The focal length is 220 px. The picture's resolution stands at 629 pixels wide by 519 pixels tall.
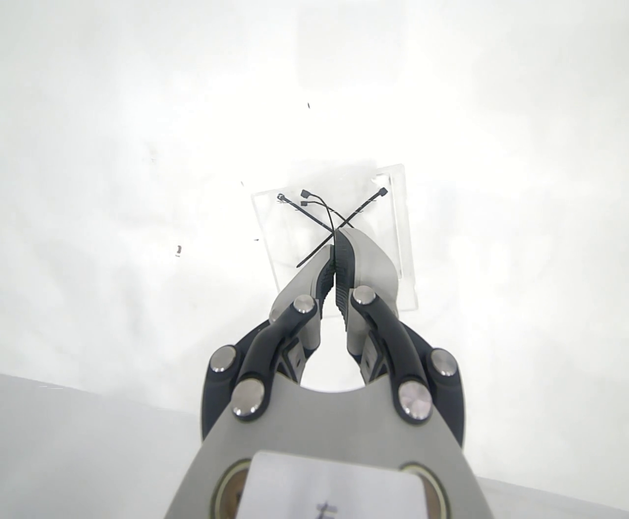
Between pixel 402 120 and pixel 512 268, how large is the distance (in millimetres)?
138

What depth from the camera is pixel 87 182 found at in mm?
191

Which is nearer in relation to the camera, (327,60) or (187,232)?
(327,60)

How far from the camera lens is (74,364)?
265 mm

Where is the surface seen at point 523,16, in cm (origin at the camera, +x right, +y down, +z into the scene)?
(10.8, -12.9, 12.4)

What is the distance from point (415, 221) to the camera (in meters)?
0.17

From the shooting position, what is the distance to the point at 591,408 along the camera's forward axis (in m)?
0.20

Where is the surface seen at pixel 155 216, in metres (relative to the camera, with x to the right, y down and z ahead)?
(-0.157, -0.023, 0.193)

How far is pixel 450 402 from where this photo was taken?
2.37 inches

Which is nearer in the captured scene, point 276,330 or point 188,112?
point 276,330

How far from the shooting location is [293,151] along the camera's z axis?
0.16 metres

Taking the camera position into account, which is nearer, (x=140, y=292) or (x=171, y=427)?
(x=140, y=292)

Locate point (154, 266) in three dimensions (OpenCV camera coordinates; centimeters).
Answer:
(-17.0, 2.2, 20.8)

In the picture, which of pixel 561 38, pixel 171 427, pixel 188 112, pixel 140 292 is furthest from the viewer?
pixel 171 427

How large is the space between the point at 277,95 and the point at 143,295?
0.23 meters

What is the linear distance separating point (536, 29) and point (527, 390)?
0.27m

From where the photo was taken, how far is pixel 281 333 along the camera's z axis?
7.4cm

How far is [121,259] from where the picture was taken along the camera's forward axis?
0.21m

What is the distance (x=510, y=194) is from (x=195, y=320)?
11.61 inches

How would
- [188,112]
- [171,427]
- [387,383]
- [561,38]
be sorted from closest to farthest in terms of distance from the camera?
[387,383], [561,38], [188,112], [171,427]

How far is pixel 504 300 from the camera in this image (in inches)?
6.91

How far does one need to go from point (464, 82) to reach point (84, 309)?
40.3 centimetres

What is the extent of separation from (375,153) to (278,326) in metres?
0.13
